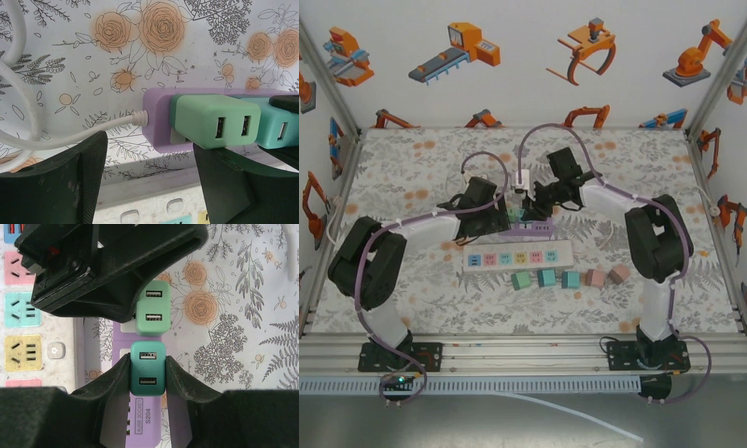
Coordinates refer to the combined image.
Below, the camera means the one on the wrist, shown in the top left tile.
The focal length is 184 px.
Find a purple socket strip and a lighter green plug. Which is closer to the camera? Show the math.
Purple socket strip: at (158, 122), depth ≈ 13.4 cm
Lighter green plug: at (216, 120), depth ≈ 9.7 cm
Comparison: 9.7 < 13.4
Answer: lighter green plug
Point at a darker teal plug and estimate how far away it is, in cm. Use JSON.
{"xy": [276, 131], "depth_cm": 11.1}
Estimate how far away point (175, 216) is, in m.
0.169
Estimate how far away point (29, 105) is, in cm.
13.8
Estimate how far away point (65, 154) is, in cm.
9.5
